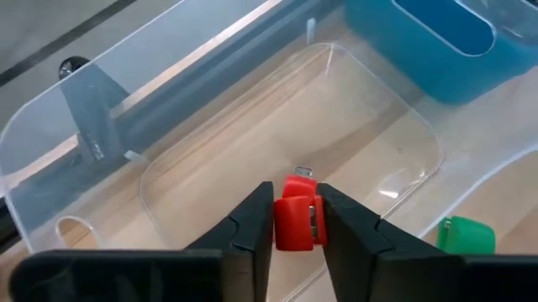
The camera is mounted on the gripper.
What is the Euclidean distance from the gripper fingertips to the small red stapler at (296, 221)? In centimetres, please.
The gap is 2.1cm.
